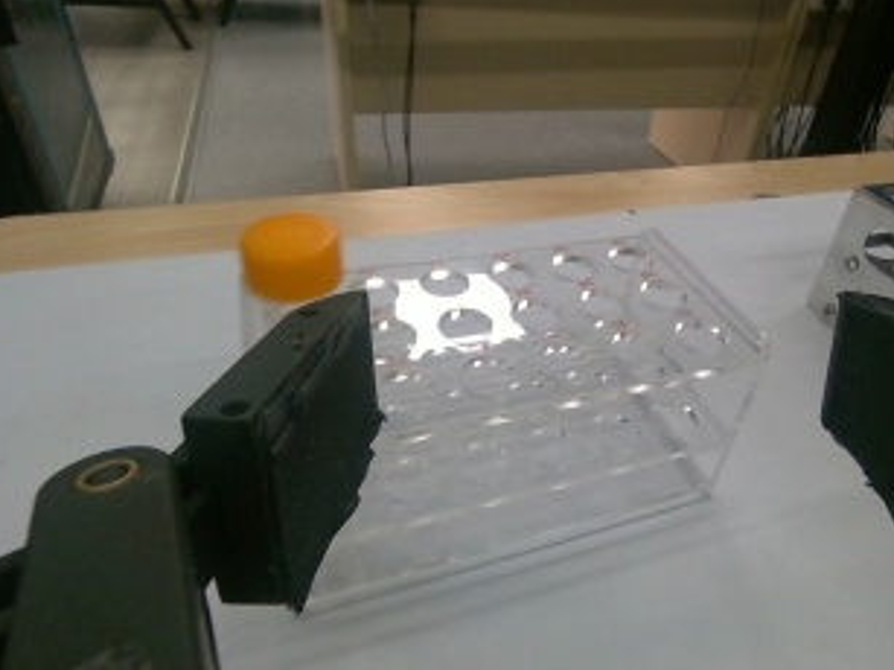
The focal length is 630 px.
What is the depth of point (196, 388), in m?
0.260
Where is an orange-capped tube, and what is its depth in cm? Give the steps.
Position in the image: (295, 263)
Edge pixels: (243, 281), (340, 278)
Span in pixels = √((340 - 243)² + (281 - 278)²) = 97 px
Real span ≈ 1.9 cm
Distance = focal length × real span / span in pixels = 630 × 1.9 / 97 = 12.3 cm
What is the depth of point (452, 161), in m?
2.122
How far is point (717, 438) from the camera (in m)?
0.218
